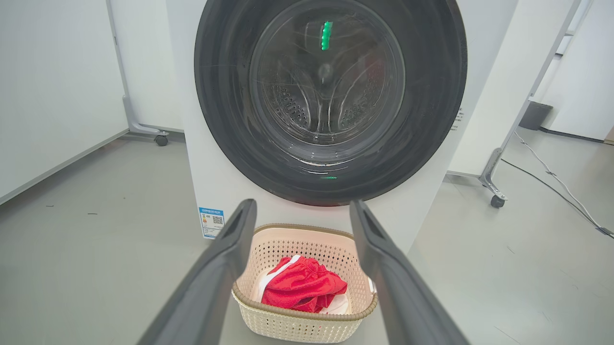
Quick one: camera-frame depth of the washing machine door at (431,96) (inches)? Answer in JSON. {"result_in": 15.4}
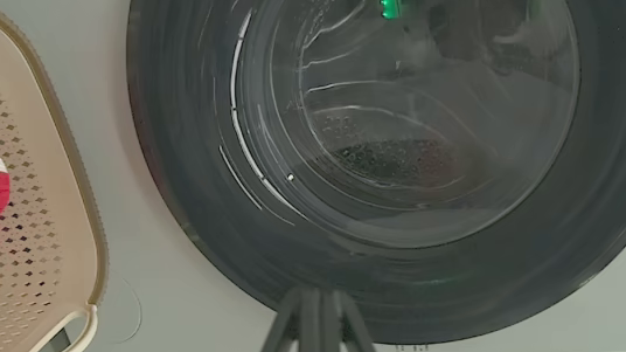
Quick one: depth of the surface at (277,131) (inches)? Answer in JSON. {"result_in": 21.4}
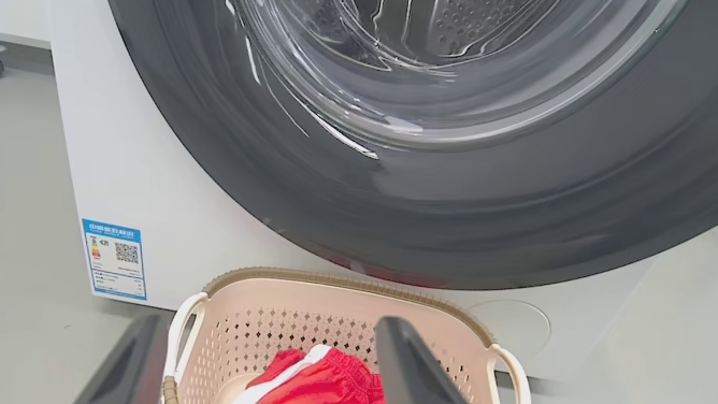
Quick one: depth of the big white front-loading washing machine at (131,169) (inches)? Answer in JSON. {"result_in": 18.9}
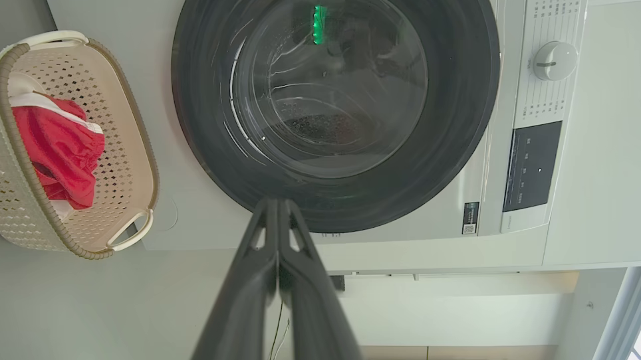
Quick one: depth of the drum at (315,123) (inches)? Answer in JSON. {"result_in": 21.1}
